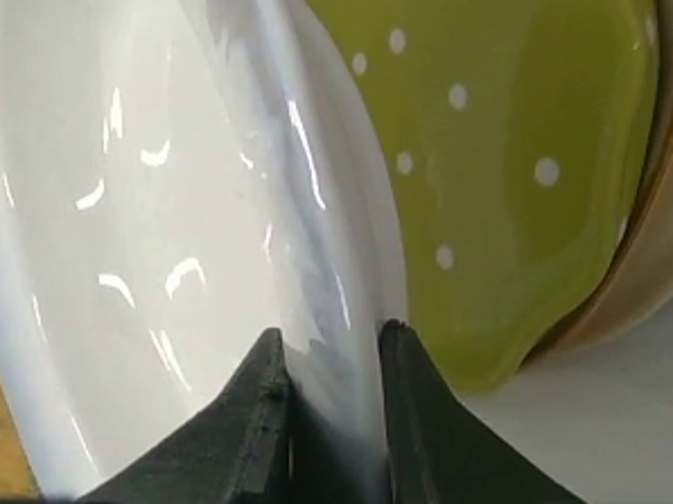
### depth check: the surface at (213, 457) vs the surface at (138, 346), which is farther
surface at (138, 346)

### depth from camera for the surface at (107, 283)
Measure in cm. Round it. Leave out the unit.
24

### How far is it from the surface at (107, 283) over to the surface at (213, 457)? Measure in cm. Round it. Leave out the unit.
16

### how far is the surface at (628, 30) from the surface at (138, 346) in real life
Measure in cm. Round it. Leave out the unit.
15

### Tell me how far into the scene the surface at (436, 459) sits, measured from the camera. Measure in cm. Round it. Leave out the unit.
9

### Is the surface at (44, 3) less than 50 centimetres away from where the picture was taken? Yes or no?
yes

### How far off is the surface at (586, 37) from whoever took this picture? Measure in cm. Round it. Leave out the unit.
21

